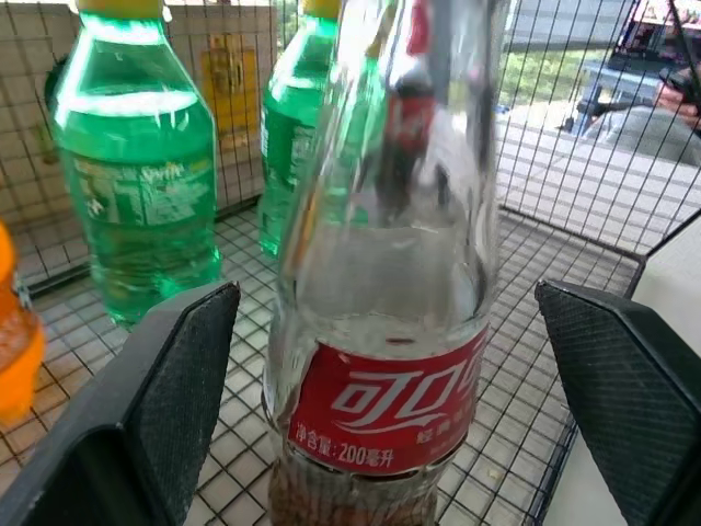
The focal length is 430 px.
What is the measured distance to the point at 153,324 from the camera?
0.073 m

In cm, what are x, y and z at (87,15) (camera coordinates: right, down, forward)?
(-9.2, -8.7, 14.8)

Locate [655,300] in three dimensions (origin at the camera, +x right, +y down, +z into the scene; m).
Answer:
(0.202, 0.024, 0.286)

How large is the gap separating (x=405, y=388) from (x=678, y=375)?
0.042 metres

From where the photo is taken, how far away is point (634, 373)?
0.223 feet

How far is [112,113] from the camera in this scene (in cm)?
15.6

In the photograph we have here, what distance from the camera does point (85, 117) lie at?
0.156 m

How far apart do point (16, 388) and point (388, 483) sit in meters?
0.146

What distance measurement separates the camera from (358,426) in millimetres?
86

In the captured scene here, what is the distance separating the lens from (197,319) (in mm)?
77

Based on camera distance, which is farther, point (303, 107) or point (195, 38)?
point (195, 38)

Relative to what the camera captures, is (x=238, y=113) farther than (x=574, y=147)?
No

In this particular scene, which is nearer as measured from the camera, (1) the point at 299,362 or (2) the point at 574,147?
(1) the point at 299,362

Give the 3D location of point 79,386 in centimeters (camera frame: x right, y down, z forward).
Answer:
(-12.3, 5.5, 19.4)

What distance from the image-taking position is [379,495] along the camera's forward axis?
3.87 inches

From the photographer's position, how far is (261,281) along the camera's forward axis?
0.268 metres

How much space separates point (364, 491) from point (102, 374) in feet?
0.206

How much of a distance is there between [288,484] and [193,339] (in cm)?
5.6

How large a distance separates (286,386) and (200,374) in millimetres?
19

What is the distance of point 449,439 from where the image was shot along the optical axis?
0.306 feet

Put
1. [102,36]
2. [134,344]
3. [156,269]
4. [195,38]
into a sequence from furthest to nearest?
[195,38] → [156,269] → [102,36] → [134,344]

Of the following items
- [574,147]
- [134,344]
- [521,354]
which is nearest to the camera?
[134,344]

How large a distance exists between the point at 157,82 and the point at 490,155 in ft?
0.458
